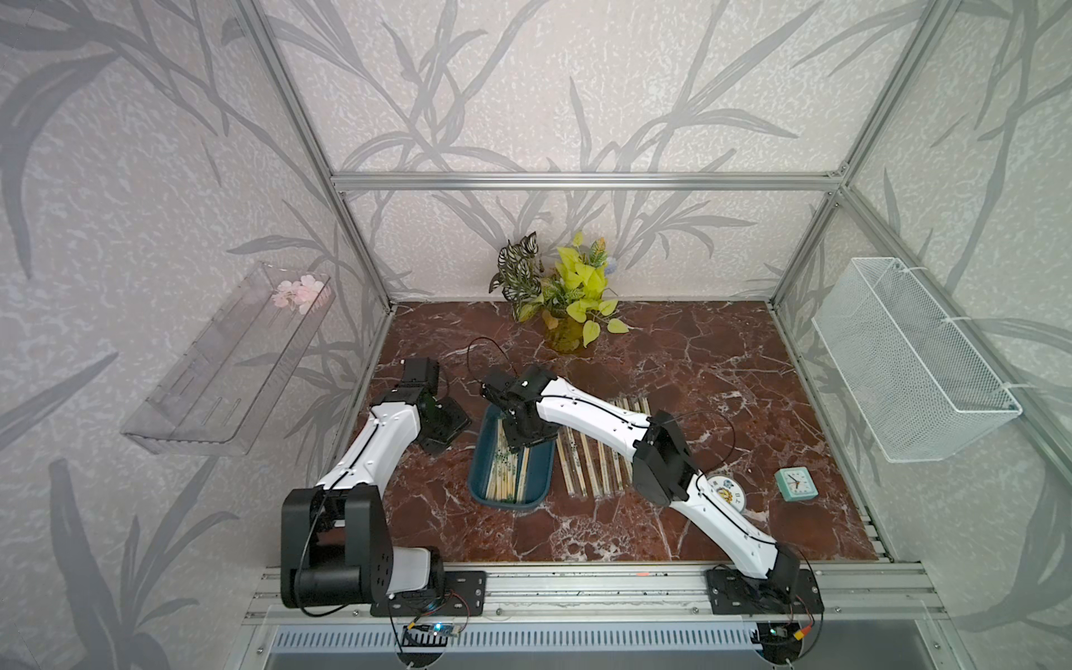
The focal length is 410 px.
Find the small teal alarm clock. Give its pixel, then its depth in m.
(795, 483), 0.862 m
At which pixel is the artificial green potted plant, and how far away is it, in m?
(569, 298), 0.929 m
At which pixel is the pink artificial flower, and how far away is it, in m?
(309, 295), 0.770 m
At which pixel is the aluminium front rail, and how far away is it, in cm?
(668, 594), 76.2 cm
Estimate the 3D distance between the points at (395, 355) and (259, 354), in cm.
35.9
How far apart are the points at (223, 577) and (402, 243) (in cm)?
79.2
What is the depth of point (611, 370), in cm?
107.8
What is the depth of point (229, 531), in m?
0.701
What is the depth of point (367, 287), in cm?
116.9
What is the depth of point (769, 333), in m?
1.154
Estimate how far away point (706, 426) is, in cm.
97.3
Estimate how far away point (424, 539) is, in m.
0.817
